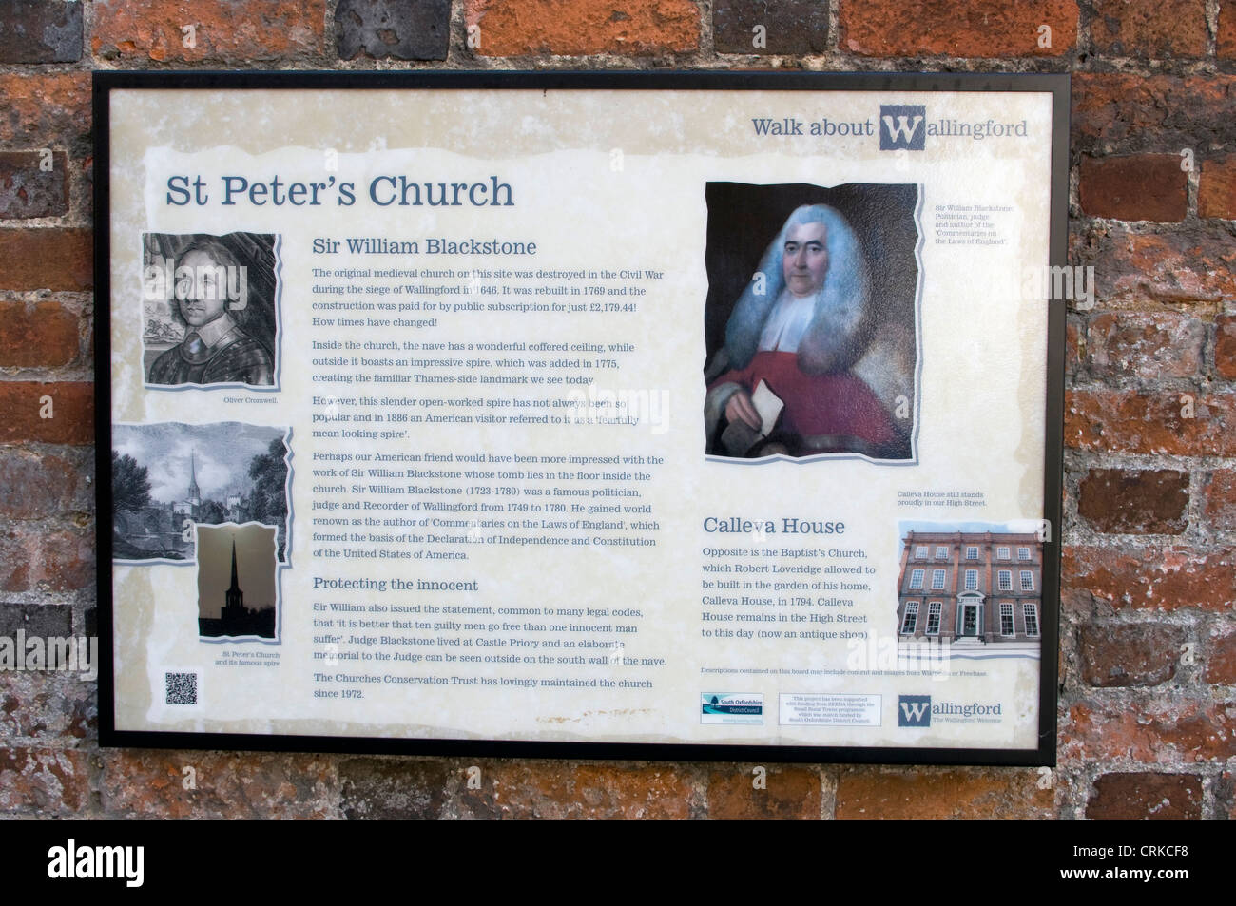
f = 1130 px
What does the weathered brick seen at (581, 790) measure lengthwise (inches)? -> 8.5
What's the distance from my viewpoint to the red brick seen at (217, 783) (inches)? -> 41.9
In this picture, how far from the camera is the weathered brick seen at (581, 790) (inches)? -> 41.4
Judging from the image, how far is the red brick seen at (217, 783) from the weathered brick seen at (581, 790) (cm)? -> 34.4
